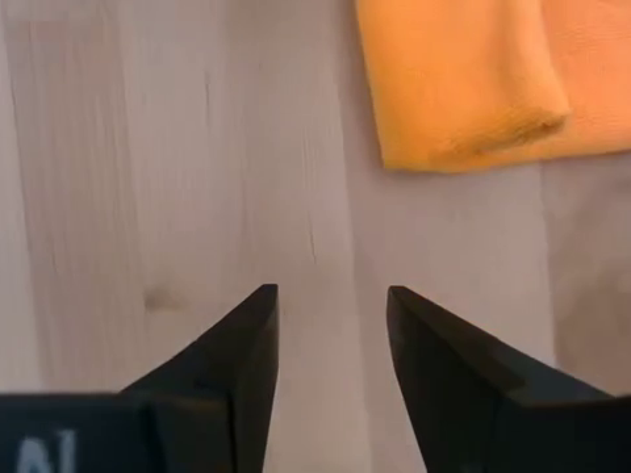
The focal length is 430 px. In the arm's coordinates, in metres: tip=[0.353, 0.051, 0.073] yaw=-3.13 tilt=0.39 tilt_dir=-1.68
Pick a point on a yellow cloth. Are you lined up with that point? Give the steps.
Yellow cloth: at (477, 65)
Going straight down, the gripper lands at: (313, 282)
Gap right in the picture ~ 0.058 m
Gap up in the picture ~ 0.084 m
Picture right, in the arm's axes = (cos(yaw), sin(yaw)) = (cos(-3.13), sin(-3.13)) = (-1.000, -0.012)
Picture up, in the arm's axes = (-sin(yaw), cos(yaw)) = (0.012, -1.000)
Move = gap right * picture right + gap up * picture up = 0.058 * (-1.000, -0.012) + 0.084 * (0.012, -1.000) = (-0.057, -0.085) m
New position = tip + move = (0.353, 0.051) + (-0.057, -0.085) = (0.296, -0.034) m
Length of the move = sqrt((-0.057)**2 + (-0.085)**2) = 0.102 m
Lined up (within 0.02 m)? 0.102 >= 0.02, so no
